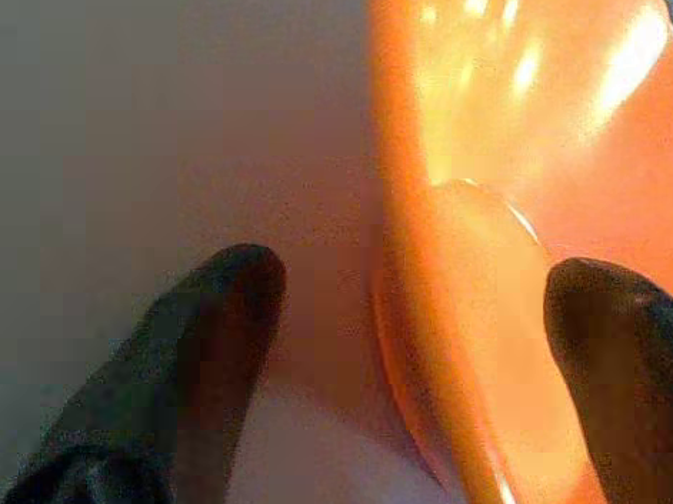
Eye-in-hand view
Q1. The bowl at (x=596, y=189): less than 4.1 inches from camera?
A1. No

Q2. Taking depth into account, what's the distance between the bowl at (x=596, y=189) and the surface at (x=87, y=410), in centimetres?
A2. They're about 16 centimetres apart.

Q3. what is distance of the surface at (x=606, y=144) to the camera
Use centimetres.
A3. It's 18 centimetres away.

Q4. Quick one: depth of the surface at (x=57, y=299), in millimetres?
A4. Approximately 86 millimetres.

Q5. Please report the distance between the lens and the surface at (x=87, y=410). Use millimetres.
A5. 65 millimetres from the camera.

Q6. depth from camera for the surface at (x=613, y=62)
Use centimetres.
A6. Its depth is about 17 centimetres.

